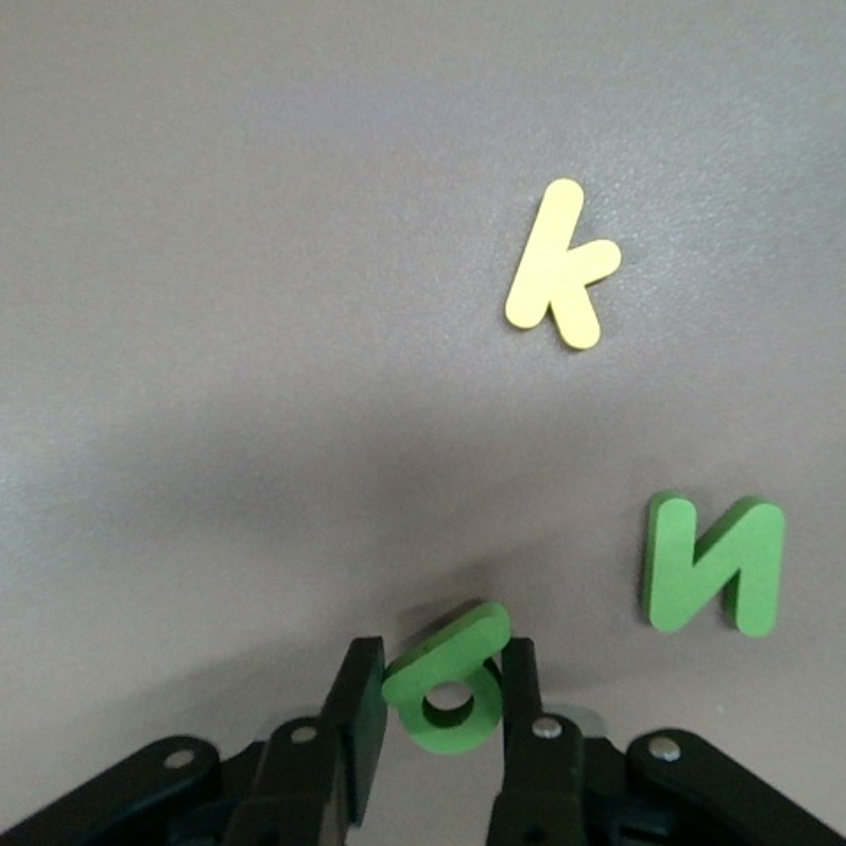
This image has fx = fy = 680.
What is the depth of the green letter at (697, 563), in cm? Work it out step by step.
Real span ≈ 3.0 cm
Edge pixels: (647, 560), (779, 569)
Span in pixels = √((779 − 647)² + (569 − 560)²) = 132 px
Depth = focal length × real span / span in pixels = 680 × 3.0 / 132 = 15.5 cm
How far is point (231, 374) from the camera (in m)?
0.160
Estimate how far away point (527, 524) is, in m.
0.163
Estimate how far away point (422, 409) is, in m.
0.160
